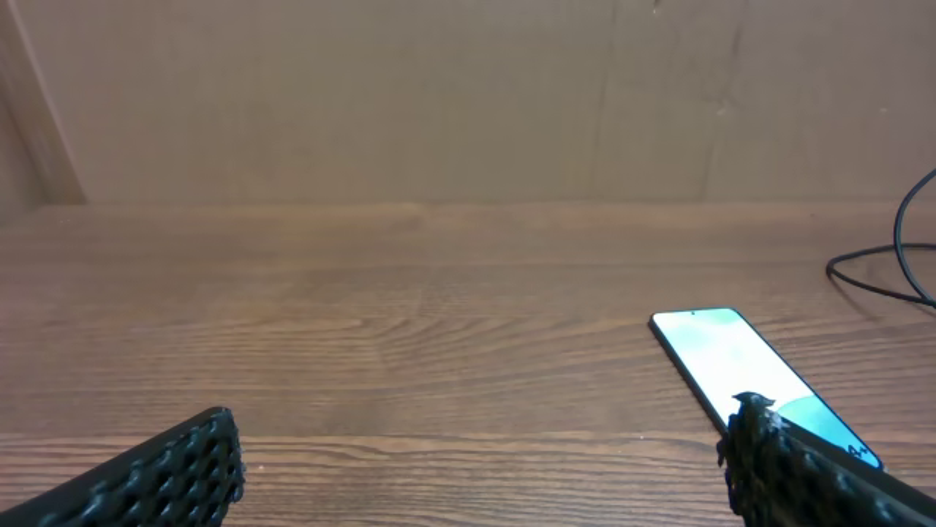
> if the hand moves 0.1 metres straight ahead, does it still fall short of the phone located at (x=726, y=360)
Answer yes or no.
Yes
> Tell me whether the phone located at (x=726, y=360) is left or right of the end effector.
right
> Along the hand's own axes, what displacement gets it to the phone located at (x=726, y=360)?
Right by 0.186 metres, down by 0.141 metres, forward by 0.206 metres
